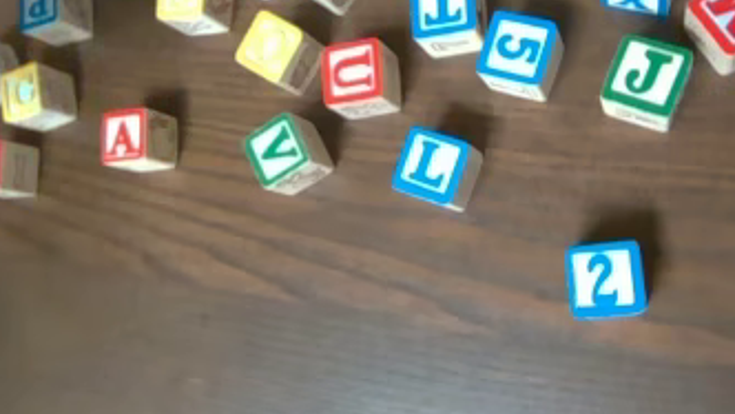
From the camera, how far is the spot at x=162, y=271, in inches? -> About 16.2 inches.
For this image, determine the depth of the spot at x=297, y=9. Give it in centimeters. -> About 39.8 centimeters.
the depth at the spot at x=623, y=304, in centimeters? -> About 29.1 centimeters.
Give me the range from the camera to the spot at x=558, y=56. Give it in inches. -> About 13.0 inches.
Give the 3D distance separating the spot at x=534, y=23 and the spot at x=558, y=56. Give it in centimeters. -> About 2.4 centimeters.
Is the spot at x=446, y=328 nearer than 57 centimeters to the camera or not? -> Yep.
